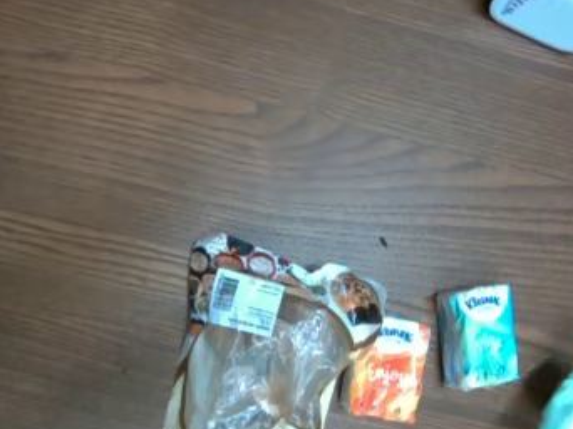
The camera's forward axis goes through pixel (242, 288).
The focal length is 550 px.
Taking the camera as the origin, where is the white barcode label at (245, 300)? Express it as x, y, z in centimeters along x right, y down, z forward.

(0.2, 0.8, 37.8)

